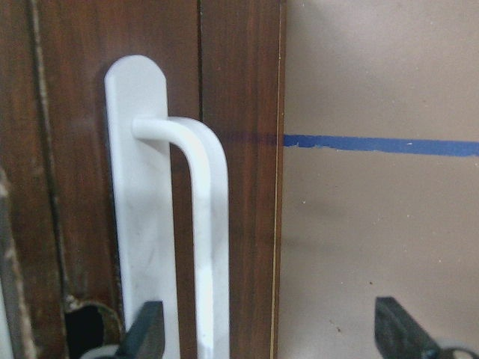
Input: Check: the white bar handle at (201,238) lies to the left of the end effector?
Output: yes
